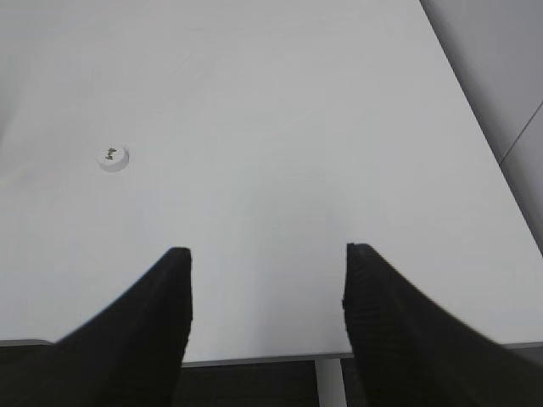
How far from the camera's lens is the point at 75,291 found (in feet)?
1.154

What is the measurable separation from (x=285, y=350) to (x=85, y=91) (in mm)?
373

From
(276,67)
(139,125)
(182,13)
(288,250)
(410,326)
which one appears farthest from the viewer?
(182,13)

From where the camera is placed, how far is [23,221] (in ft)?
1.282

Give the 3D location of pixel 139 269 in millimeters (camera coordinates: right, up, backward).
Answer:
(-117, -71, -364)

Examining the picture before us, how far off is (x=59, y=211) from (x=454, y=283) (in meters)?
0.365

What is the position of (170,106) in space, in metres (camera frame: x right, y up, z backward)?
(-0.120, 0.094, -0.483)

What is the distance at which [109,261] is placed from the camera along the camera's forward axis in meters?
0.368

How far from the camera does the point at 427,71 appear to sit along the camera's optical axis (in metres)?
0.524

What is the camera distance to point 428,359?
2.64 inches

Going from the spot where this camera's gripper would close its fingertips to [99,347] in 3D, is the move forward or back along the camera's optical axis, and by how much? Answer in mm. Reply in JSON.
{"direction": "back", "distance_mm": 49}

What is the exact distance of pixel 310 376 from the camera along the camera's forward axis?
14.20 inches

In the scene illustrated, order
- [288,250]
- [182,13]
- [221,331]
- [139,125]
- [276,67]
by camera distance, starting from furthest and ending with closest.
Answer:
[182,13] → [276,67] → [139,125] → [288,250] → [221,331]

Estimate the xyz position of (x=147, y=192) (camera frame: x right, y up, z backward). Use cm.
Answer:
(-12.5, -0.4, -41.2)

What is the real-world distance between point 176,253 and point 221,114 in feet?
1.251

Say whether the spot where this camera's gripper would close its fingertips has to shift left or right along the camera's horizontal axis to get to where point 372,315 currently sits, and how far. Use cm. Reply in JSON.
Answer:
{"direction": "right", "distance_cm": 2.4}

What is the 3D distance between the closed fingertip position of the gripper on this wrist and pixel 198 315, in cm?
24.1

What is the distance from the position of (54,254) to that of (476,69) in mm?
503

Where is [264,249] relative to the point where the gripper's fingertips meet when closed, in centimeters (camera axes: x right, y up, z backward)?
(-0.7, -3.0, -25.5)

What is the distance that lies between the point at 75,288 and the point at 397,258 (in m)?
0.279

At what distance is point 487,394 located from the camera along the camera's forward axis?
0.185 ft

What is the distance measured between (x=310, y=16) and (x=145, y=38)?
229mm

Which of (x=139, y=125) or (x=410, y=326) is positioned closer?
(x=410, y=326)

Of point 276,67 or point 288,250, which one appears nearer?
point 288,250

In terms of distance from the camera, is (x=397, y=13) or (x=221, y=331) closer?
(x=221, y=331)

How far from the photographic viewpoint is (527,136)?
42.5 cm

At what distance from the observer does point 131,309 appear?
8.4 centimetres
